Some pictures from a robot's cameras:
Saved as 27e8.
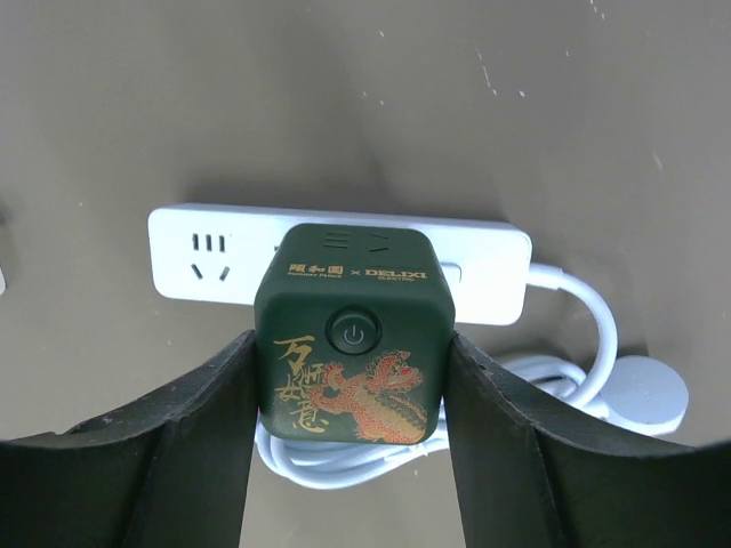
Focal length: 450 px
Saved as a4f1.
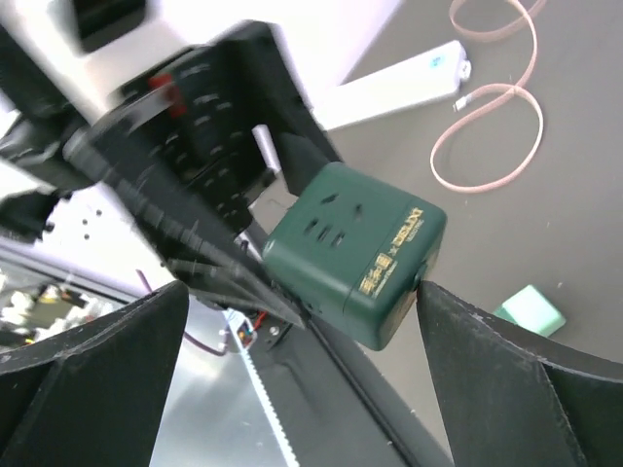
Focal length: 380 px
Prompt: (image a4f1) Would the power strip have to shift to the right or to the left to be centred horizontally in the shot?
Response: left

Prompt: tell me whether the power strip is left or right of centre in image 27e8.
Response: left

